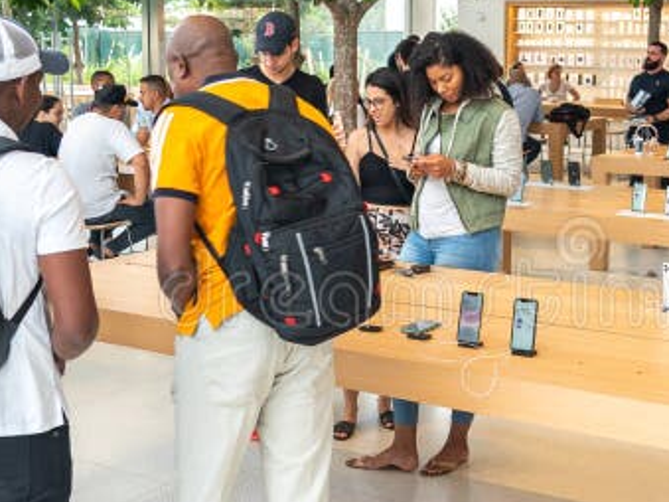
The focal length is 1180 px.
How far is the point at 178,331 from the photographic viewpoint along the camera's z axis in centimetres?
236

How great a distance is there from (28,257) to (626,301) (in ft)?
6.19

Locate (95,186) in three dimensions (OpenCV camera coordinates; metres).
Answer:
(-1.14, -0.31, 5.85)

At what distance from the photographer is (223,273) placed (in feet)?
7.48

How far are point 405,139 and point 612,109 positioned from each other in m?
9.78

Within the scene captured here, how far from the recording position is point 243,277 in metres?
2.25

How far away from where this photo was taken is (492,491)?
3885mm

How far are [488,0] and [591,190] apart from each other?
10.5m

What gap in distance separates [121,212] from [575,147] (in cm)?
887

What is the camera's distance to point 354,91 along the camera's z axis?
576 centimetres

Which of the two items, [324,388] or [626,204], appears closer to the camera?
[324,388]

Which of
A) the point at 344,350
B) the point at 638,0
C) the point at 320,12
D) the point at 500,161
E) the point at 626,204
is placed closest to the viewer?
the point at 344,350

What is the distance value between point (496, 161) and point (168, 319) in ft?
4.24

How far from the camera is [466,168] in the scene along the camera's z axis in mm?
3877

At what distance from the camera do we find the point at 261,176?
2.23 metres

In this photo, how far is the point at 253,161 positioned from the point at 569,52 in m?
14.5

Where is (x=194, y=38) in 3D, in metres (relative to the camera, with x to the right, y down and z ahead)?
(-0.29, -0.44, 2.50)

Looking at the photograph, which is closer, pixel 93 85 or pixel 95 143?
pixel 95 143

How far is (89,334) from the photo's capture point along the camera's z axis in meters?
2.10

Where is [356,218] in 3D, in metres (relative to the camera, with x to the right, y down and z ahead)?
(0.04, -0.06, 2.32)

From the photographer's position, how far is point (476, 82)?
12.9 feet

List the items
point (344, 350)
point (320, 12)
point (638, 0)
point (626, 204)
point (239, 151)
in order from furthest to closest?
point (320, 12) → point (638, 0) → point (626, 204) → point (344, 350) → point (239, 151)

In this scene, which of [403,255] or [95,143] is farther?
[95,143]
